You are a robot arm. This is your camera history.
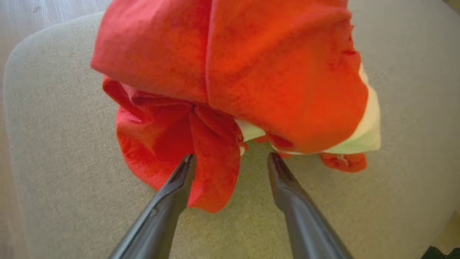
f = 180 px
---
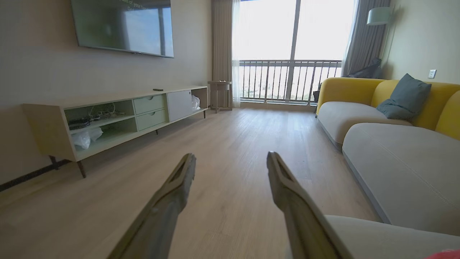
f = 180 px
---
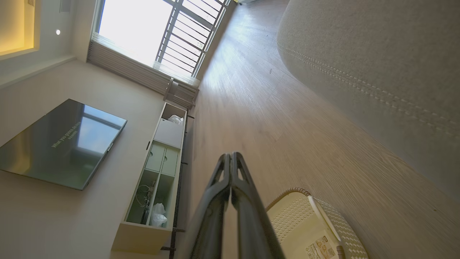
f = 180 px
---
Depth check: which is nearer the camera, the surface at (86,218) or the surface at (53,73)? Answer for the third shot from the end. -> The surface at (86,218) is closest.
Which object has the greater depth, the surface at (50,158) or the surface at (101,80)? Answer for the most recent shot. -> The farther one is the surface at (101,80).
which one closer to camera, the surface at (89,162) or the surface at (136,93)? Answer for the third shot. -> That's the surface at (89,162).
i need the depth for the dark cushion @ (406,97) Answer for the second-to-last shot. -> Approximately 136.6 cm.
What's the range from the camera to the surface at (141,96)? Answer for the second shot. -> Roughly 153.4 cm from the viewpoint.
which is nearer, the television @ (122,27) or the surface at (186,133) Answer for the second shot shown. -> The television @ (122,27) is in front.
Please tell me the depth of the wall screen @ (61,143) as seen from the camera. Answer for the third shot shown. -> It's 159.8 cm away.
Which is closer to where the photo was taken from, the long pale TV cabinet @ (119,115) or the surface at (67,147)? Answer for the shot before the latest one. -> It's the surface at (67,147).
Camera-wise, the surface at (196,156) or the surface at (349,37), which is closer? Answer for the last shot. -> The surface at (349,37) is closest.
